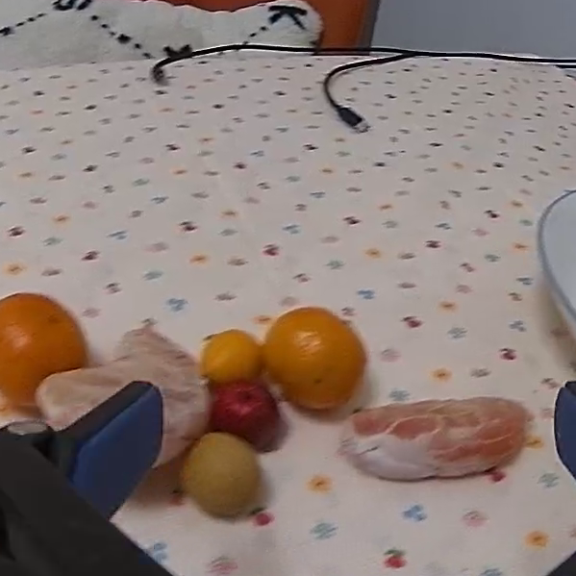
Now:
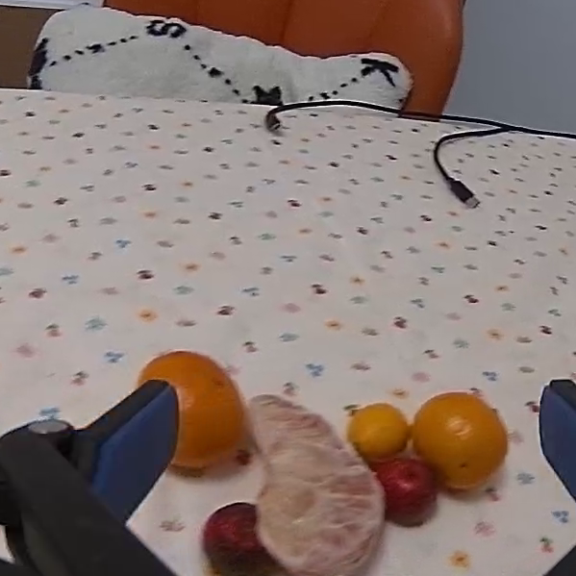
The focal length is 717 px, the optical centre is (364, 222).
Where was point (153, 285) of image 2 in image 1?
[23, 240]
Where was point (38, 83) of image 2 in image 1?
out of view
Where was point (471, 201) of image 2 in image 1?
[361, 126]
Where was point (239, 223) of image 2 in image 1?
[114, 172]
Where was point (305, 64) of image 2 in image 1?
[214, 19]
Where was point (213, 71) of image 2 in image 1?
[122, 37]
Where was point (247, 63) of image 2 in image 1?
[155, 25]
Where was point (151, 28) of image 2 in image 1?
[58, 3]
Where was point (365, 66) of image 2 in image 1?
[274, 13]
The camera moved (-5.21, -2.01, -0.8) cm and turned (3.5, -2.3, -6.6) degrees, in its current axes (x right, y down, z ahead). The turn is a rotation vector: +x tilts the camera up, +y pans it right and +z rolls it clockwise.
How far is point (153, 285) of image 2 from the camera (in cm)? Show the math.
Match in image 1: (23, 240)
Lens distortion: too large to triangulate
Depth ≈ 33.2 cm
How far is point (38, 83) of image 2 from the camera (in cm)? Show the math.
Match in image 1: out of view, so can't triangulate
Depth ≈ 79.0 cm
